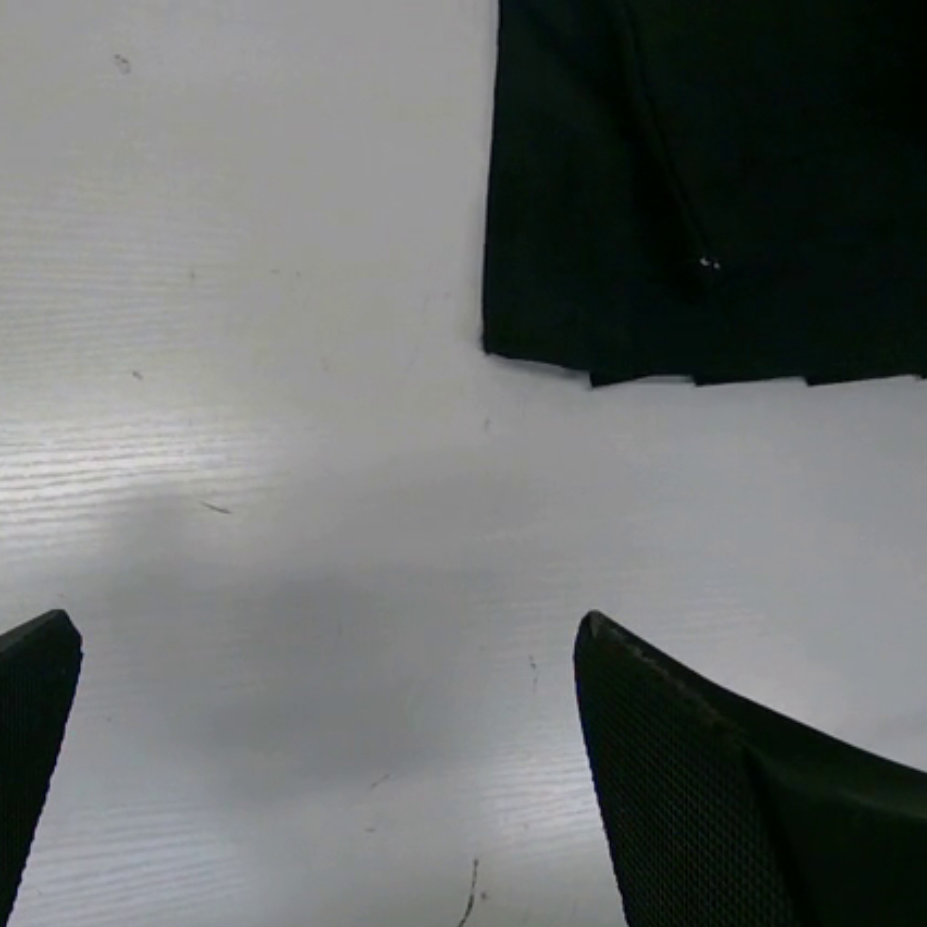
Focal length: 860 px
gap between jaw tips and the black fabric at (743, 190)? Answer in centimetres.
Answer:
It's 32.1 cm.
